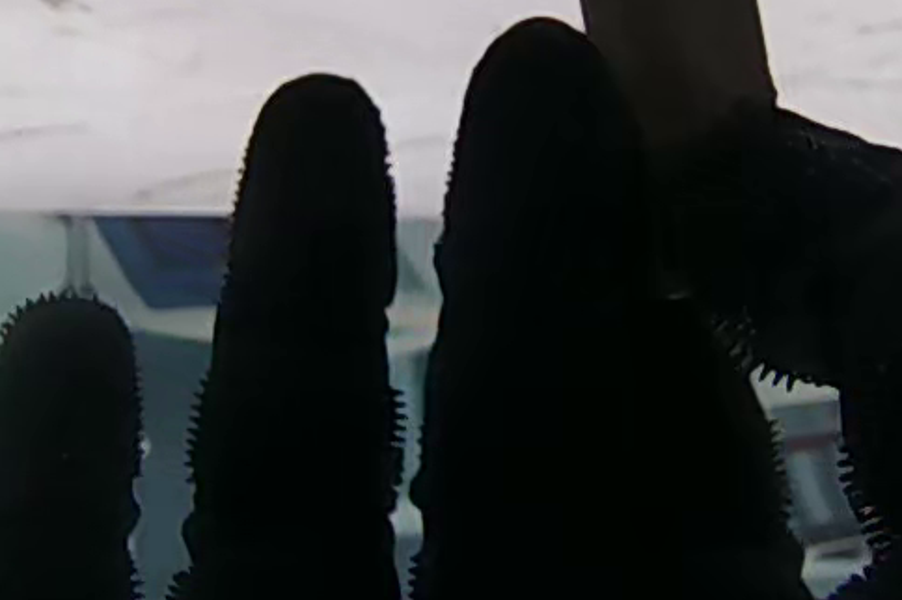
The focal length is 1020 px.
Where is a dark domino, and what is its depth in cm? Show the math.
Position in the image: (669, 12)
Opposite edges: (595, 44), (759, 11)
Apparent size = sqrt((759 - 595)^2 + (44 - 11)^2) = 167 px
True size: about 1.9 cm
Distance from the camera = focal length * true size / apparent size = 1020 * 1.9 / 167 = 11.6 cm
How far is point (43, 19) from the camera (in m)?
0.189
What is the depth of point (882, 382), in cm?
6.9
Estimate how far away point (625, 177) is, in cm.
10.4
